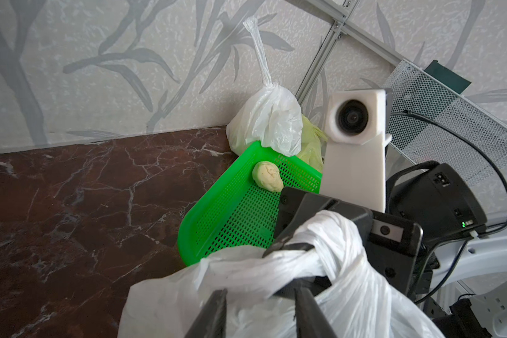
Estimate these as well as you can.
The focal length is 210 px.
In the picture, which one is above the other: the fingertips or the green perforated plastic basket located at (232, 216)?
The green perforated plastic basket located at (232, 216)
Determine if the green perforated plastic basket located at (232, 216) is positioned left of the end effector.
Yes
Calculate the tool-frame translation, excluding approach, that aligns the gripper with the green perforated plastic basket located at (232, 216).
6 centimetres to the left and 18 centimetres down
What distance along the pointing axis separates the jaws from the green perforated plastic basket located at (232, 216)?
32 centimetres
